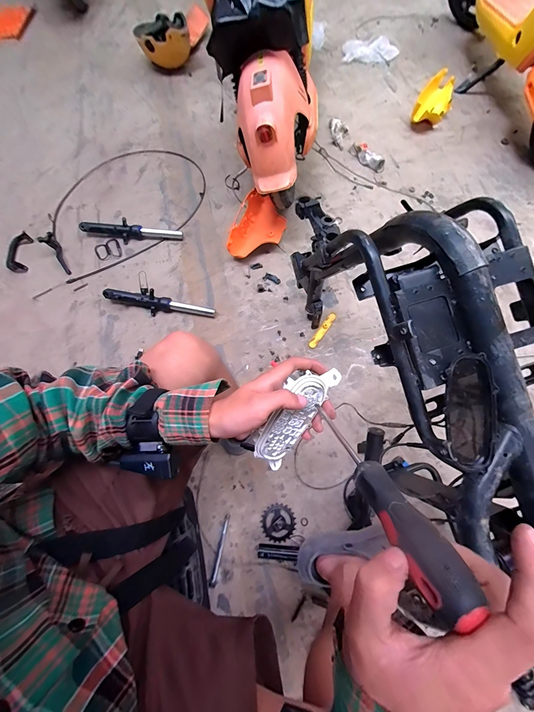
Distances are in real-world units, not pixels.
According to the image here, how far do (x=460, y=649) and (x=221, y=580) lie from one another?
2.221 ft

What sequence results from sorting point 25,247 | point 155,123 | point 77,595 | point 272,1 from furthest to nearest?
point 155,123 > point 25,247 > point 272,1 > point 77,595

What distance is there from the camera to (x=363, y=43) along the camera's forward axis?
148.2 cm

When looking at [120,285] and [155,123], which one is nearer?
[120,285]

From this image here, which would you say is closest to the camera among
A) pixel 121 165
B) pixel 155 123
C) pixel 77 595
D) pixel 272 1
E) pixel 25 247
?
pixel 77 595

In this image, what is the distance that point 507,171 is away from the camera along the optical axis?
1.207 m

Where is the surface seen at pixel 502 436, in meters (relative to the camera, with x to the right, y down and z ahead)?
(0.273, 0.093, 0.323)

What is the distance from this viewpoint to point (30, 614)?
10.58 inches

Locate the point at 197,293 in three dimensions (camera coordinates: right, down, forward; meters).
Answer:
(-0.233, -0.209, 0.935)

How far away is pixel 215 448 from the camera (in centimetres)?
77.1

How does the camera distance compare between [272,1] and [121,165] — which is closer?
[272,1]

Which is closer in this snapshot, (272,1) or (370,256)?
(370,256)

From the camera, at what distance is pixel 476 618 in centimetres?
14.6

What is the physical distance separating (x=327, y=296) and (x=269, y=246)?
0.939ft

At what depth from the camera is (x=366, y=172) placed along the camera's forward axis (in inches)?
45.48

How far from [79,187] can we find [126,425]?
41.87 inches

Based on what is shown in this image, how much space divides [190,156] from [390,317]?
116.4 cm

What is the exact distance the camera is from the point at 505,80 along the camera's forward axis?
1.364 meters

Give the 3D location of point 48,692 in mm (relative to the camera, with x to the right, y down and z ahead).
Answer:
(-182, 279, 231)

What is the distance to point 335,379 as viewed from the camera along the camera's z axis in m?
0.328

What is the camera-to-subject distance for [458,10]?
5.221ft

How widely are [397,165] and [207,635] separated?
5.125ft

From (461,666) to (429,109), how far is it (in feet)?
5.611
